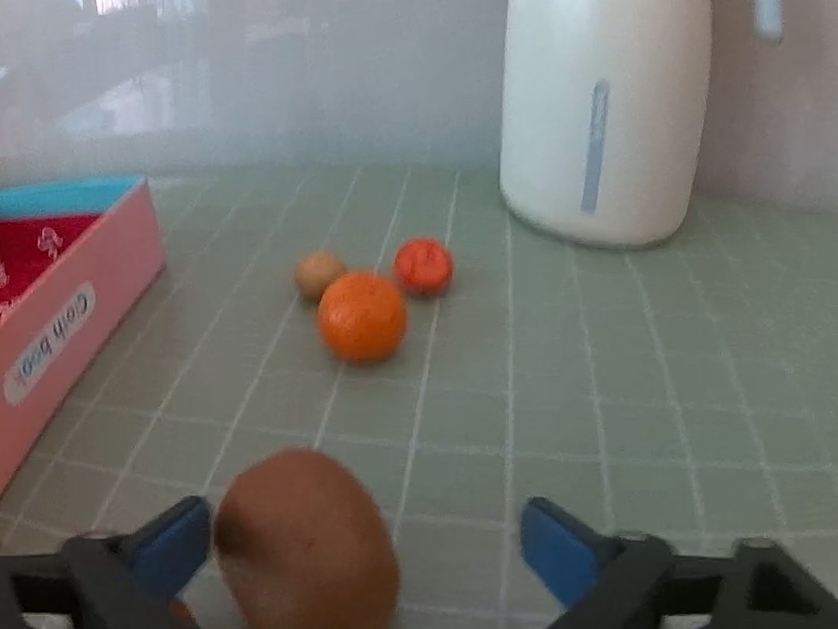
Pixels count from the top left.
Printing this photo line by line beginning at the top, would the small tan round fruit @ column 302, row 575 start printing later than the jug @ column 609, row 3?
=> Yes
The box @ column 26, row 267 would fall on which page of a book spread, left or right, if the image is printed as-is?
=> Left
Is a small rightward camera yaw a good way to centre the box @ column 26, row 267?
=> No
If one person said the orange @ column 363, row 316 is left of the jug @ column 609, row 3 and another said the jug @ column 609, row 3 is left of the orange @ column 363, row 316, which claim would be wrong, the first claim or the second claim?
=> The second claim
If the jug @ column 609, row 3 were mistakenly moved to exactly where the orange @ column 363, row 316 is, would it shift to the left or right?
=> Left
